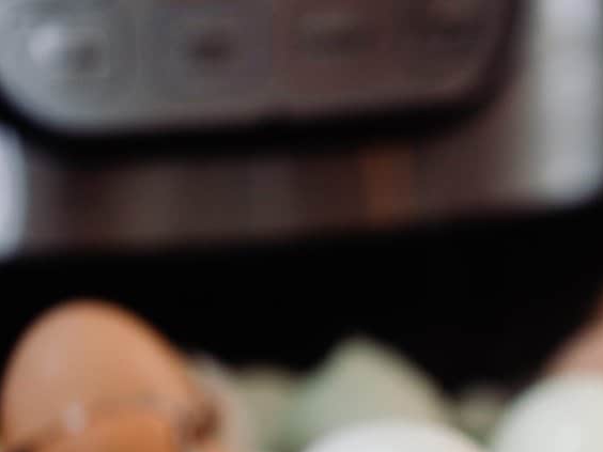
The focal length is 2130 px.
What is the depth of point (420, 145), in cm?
54.8
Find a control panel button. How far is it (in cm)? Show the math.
Position in the image: (72, 50)
Edges: (25, 43), (111, 57)
Size in pixels = sqrt((111 - 25)^2 + (57 - 43)^2) = 87 px
Real size ≈ 2.0 cm
Depth = focal length * real size / size in pixels = 2130 * 2.0 / 87 = 49.0 cm
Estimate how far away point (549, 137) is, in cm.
56.9
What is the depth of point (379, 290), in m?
0.588
